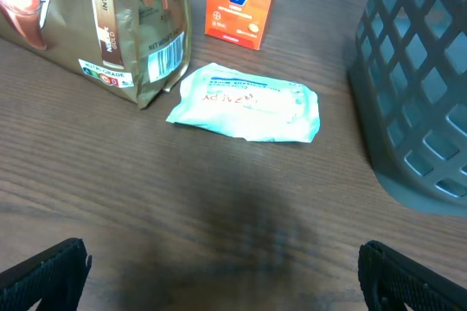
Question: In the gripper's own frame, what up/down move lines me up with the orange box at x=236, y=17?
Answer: 74 millimeters up

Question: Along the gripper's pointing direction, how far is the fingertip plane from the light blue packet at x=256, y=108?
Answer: 157 millimeters

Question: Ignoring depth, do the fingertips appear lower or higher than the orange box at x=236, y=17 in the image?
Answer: Lower

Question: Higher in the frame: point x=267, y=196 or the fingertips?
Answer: Point x=267, y=196

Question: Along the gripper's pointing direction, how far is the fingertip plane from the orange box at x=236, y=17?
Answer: 266 millimeters

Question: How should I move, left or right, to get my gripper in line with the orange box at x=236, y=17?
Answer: Right

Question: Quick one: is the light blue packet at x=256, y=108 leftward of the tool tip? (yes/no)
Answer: No

